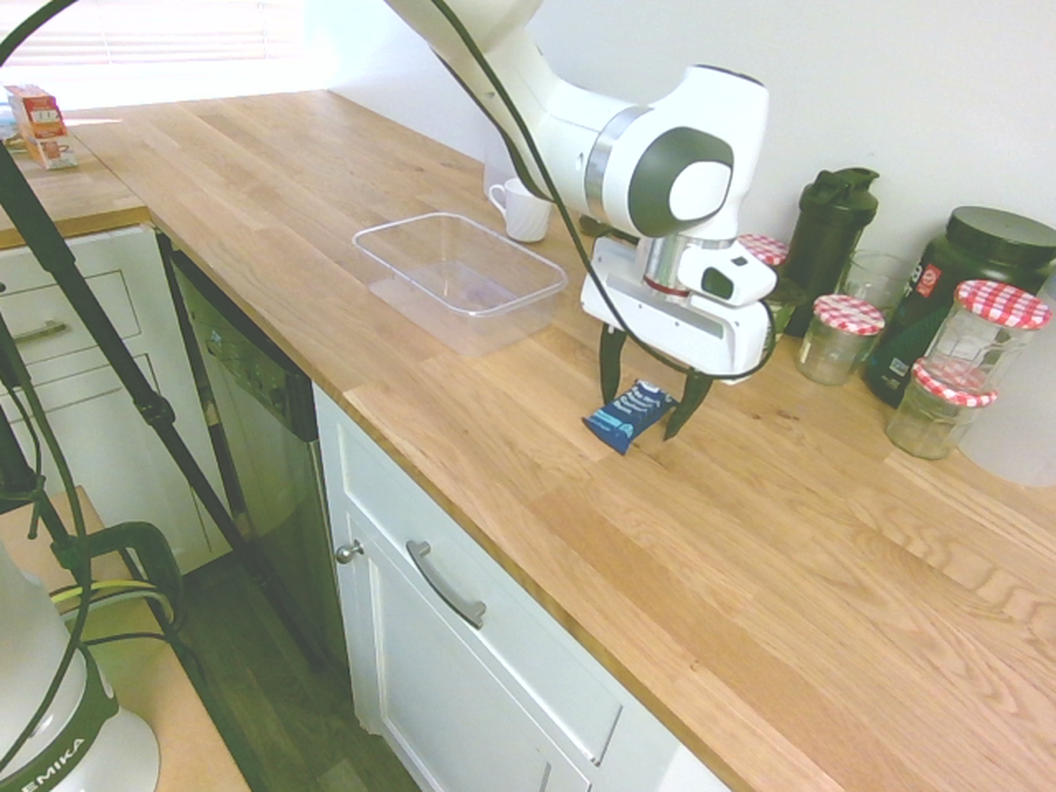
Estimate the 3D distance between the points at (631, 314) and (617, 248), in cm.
7.0
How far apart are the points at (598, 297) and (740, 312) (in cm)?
16.5
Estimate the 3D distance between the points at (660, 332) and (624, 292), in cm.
5.7
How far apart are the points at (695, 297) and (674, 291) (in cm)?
2.4
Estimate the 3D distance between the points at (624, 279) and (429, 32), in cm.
34.5
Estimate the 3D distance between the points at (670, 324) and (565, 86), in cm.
23.5
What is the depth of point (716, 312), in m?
0.580
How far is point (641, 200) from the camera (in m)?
0.475
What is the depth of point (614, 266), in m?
0.652
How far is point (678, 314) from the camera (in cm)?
61.8
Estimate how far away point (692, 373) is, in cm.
63.2
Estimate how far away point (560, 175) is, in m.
0.524
